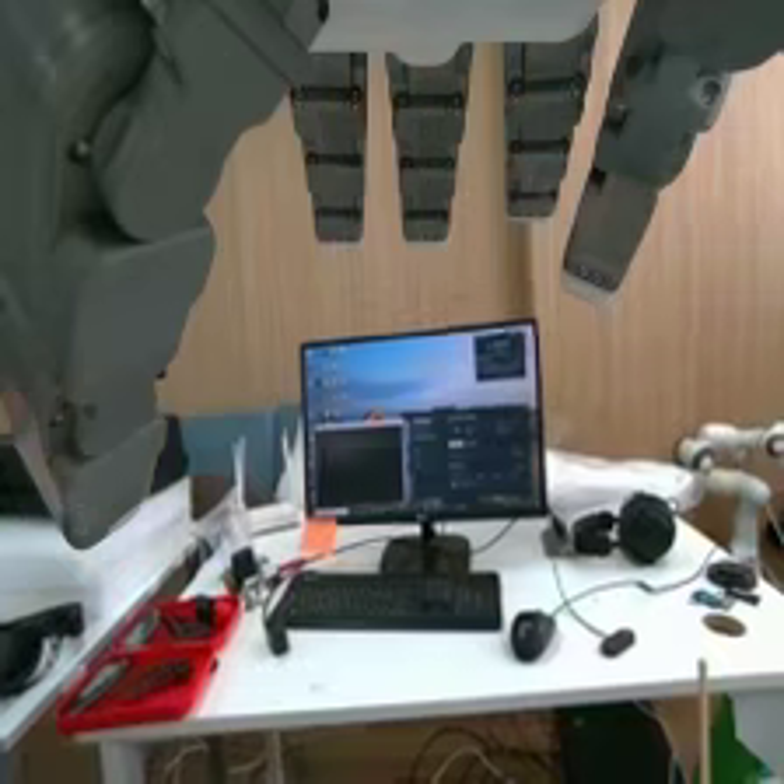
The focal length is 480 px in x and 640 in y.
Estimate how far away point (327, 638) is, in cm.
87.5
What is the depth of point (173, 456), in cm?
126.9
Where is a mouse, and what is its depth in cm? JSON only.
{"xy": [533, 631], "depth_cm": 77.8}
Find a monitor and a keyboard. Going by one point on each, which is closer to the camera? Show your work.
Monitor: at (421, 428), depth: about 108.1 cm
Keyboard: at (351, 603), depth: about 93.9 cm
Compare the depths: 93.9 < 108.1
Closer to the camera: keyboard
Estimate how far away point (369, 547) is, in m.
1.184
